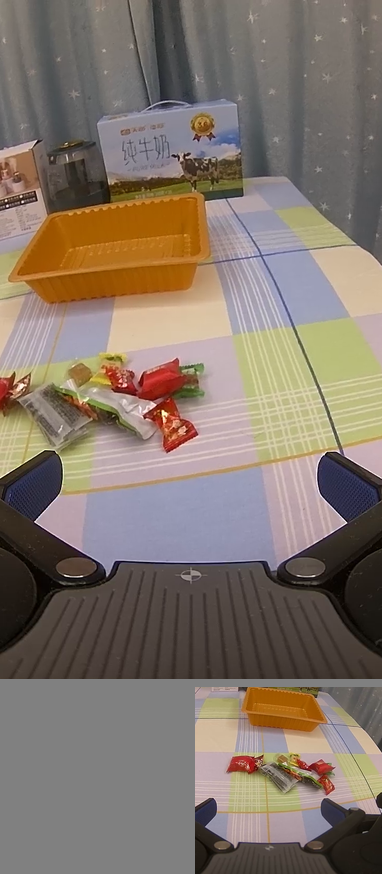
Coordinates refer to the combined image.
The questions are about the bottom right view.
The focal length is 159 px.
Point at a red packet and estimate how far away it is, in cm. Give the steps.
Location: (241, 764)
Edge pixels: (229, 763), (255, 764)
Size in pixels = √((255 - 229)² + (764 - 763)²) = 26 px
True size ≈ 5.8 cm
Distance = focal length · true size / size in pixels = 159 · 5.8 / 26 = 35.5 cm
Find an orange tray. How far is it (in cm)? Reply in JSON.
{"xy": [284, 708], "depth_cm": 62.3}
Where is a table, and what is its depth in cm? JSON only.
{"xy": [205, 737], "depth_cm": 44.7}
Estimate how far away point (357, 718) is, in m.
1.211
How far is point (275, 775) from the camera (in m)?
0.349
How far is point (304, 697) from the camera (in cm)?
61.0
